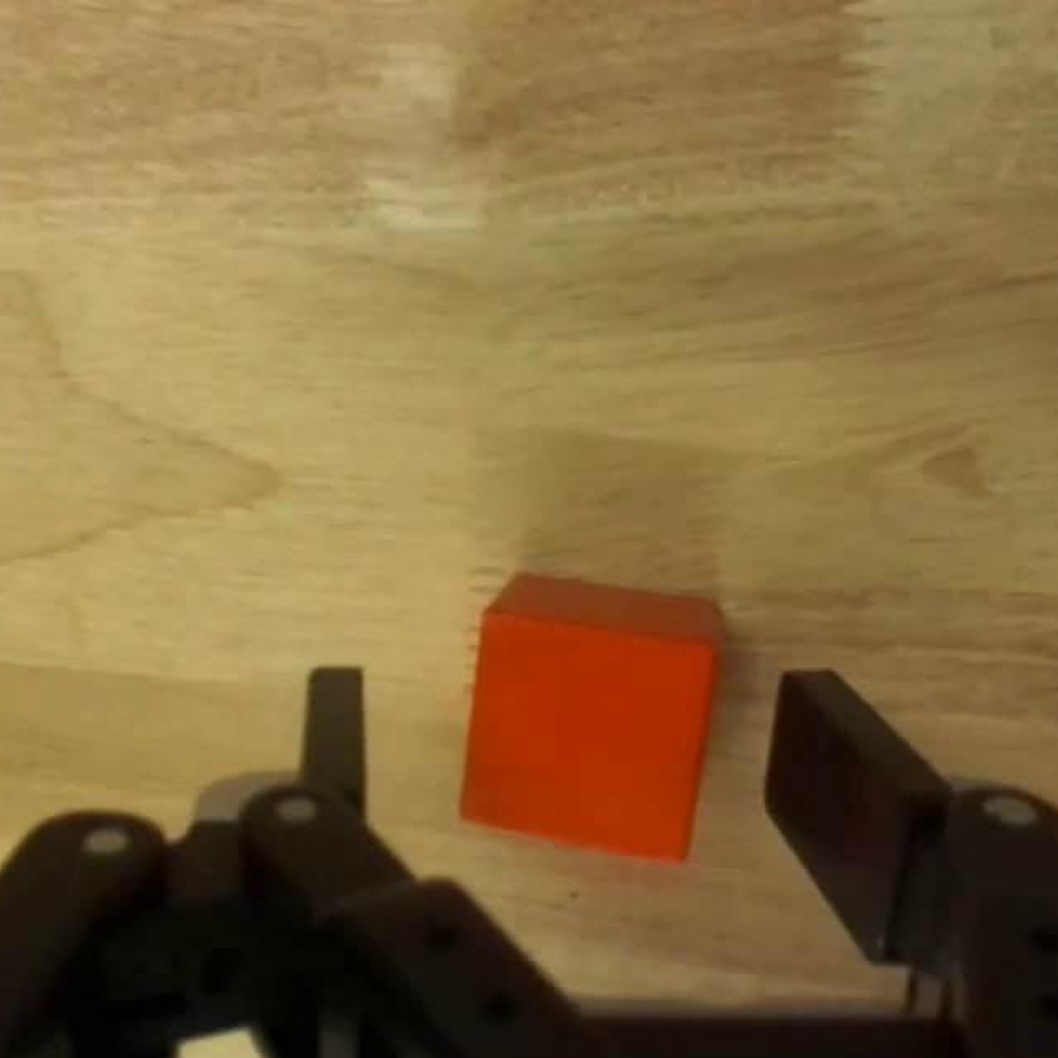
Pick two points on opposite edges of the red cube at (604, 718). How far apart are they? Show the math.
True size ≈ 3.2 cm
Endpoints: (471, 700), (707, 733)
Size in pixels = √((707 − 471)² + (733 − 700)²) = 238 px
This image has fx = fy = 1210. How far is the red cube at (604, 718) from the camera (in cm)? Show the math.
Depth = focal length × true size / size in pixels = 1210 × 3.2 / 238 = 16.3 cm
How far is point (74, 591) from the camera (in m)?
0.22
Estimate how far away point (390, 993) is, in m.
0.09
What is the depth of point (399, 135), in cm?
18.6
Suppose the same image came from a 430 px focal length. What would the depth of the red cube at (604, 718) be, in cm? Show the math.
Depth = focal length × true size / size in pixels = 430 × 3.2 / 238 = 5.8 cm
